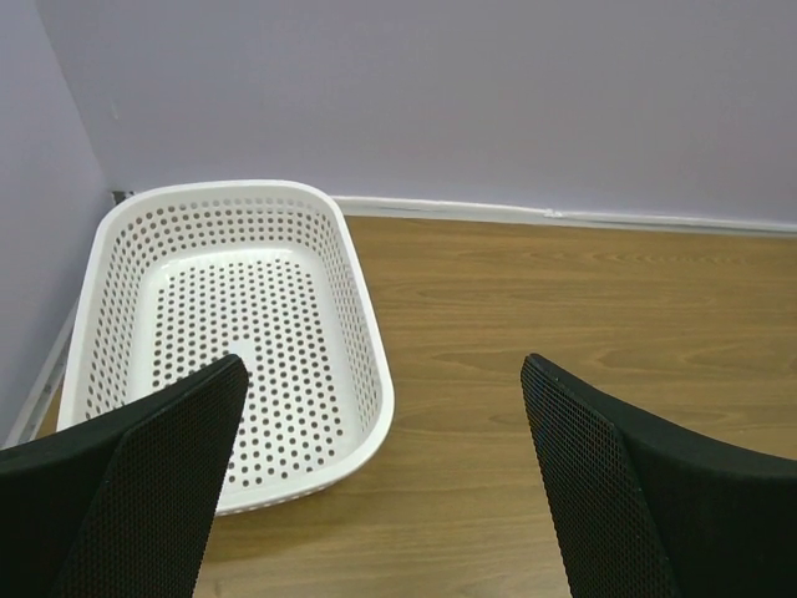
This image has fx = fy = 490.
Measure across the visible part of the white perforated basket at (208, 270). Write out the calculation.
Real span ≈ 26.3 cm
Edges: (78, 317), (387, 370)
Apparent span = √((387 - 78)² + (370 - 317)²) = 314 px
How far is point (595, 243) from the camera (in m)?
0.69
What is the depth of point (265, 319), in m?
0.52
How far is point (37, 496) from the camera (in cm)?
6.5
